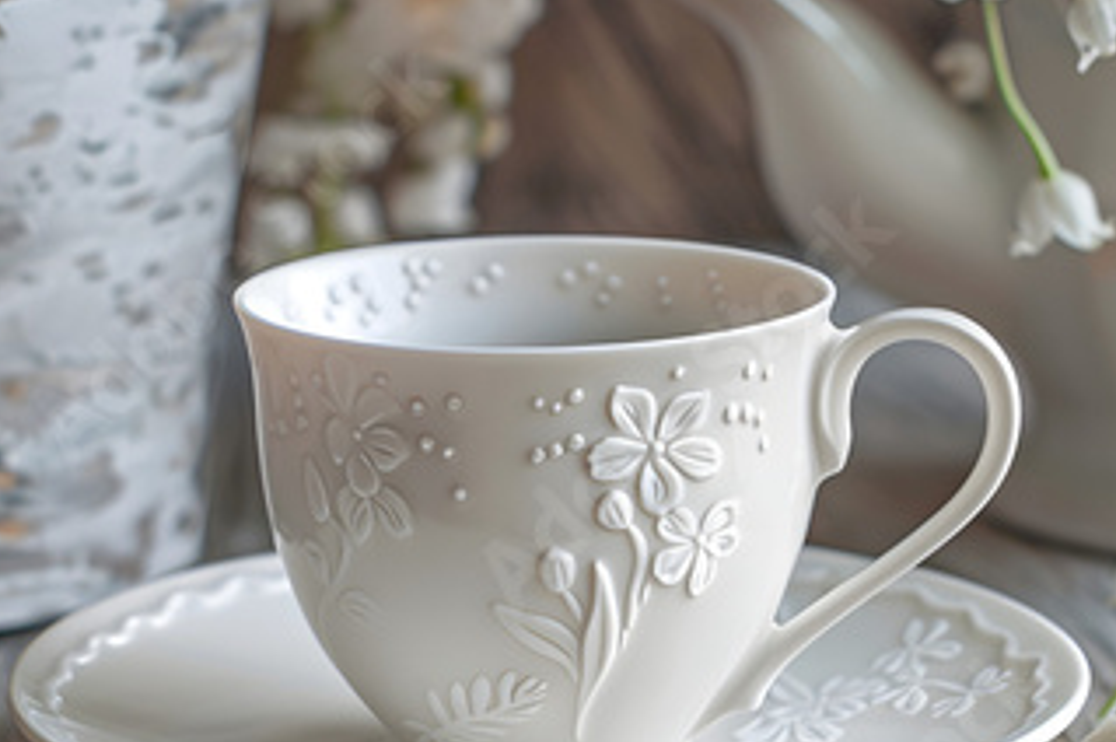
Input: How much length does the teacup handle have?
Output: approximately 68 millimeters
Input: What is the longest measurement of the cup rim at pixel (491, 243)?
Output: approximately 83 millimeters
